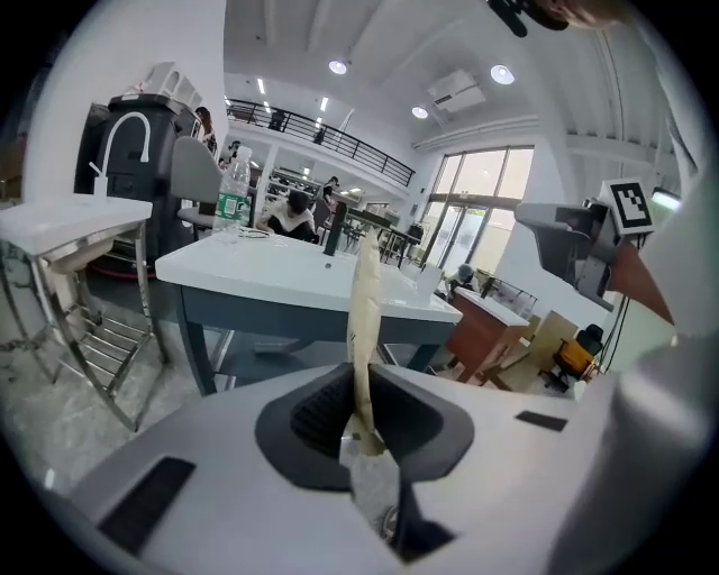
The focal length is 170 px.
camera depth of the spot at pixel (484, 344) = 81 cm
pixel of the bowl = Not in the image
range the spot at pixel (280, 146) to the spot at pixel (476, 268) = 634 cm
sink in view = Yes
